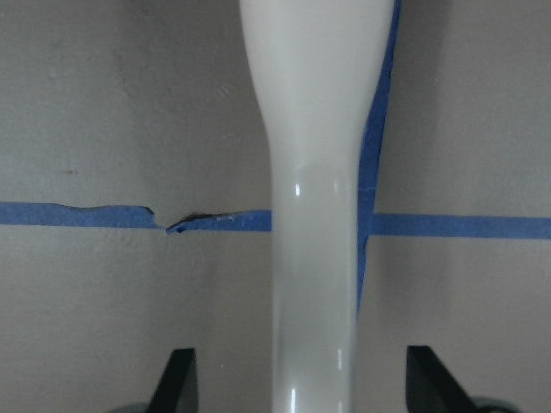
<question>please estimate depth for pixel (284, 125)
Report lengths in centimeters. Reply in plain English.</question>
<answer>The camera sees pixel (284, 125) at a depth of 11.6 cm.</answer>
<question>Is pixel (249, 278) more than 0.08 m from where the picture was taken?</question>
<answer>Yes</answer>
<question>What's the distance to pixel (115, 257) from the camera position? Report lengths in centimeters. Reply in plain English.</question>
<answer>Seen from the camera, pixel (115, 257) lies at a depth of 19.4 cm.</answer>
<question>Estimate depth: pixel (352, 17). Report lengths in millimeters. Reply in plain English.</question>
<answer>From where the picture was taken, pixel (352, 17) is about 106 mm away.</answer>
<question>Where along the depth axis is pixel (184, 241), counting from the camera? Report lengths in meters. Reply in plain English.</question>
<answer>From where the picture was taken, pixel (184, 241) is about 0.192 m away.</answer>
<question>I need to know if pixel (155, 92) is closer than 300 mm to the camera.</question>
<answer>Yes</answer>
